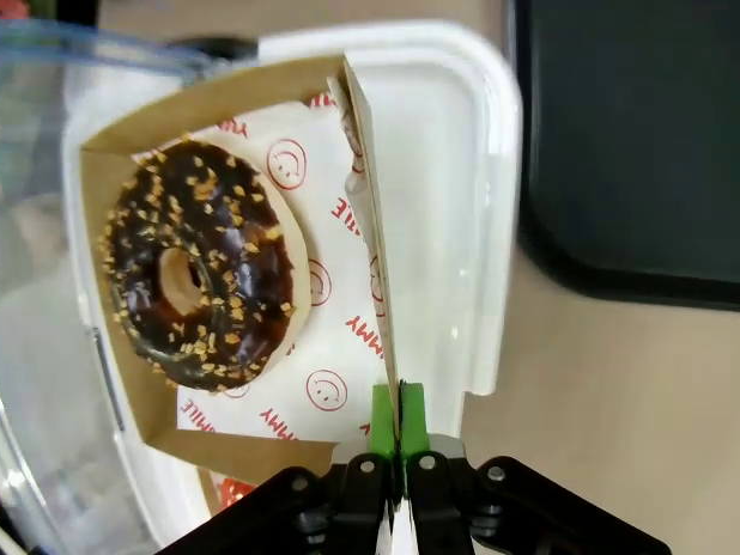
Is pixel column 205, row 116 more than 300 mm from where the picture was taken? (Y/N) N
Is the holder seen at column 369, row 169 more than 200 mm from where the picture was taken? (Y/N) N
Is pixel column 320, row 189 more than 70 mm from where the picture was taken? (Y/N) Y
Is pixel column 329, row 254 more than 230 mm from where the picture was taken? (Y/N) N
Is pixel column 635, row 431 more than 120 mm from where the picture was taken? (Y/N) Y
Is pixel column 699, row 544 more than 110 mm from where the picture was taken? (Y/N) Y
